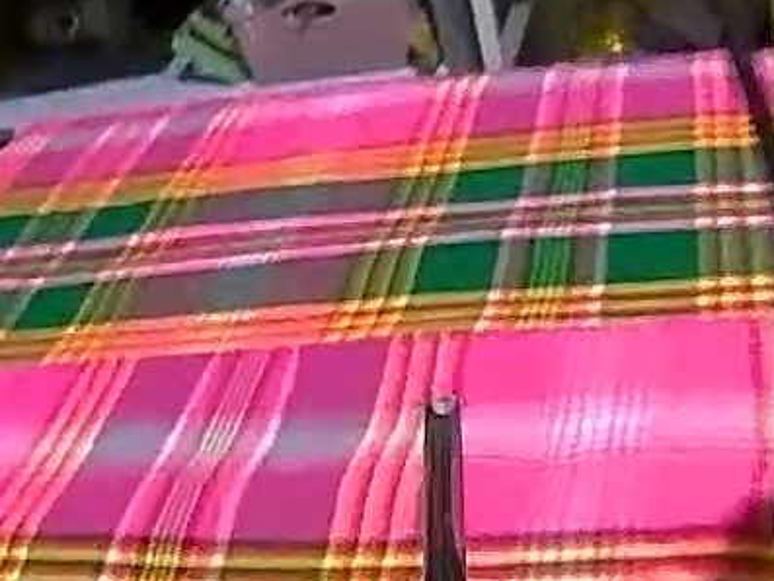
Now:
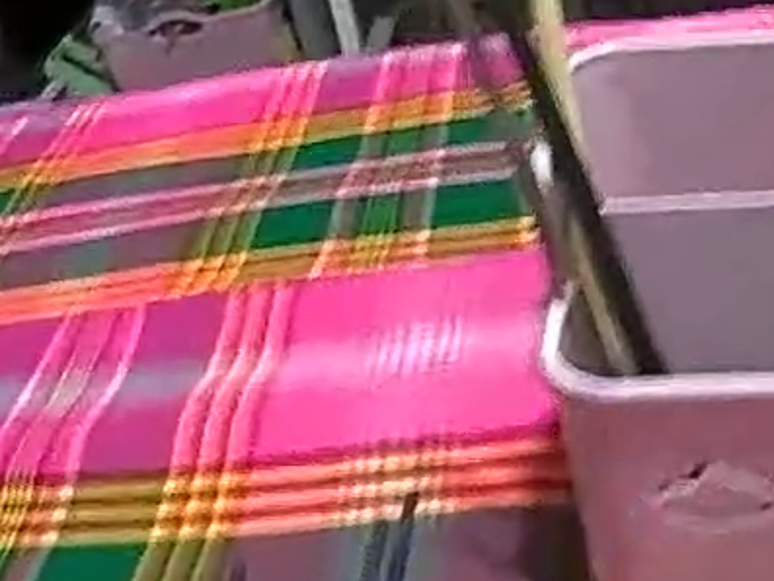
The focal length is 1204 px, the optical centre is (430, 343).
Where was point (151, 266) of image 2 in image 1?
[304, 303]
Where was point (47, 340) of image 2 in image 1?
[193, 380]
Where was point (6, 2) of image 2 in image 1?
out of view
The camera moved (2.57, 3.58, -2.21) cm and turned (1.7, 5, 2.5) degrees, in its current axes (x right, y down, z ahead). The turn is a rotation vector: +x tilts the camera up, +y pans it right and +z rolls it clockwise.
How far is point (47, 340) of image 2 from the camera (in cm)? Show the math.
In image 1: (193, 380)
Lens distortion: too large to triangulate
Depth by eye ≈ 49.0 cm
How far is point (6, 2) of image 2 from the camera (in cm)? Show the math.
In image 1: out of view, so can't triangulate
Depth by eye ≈ 150.1 cm
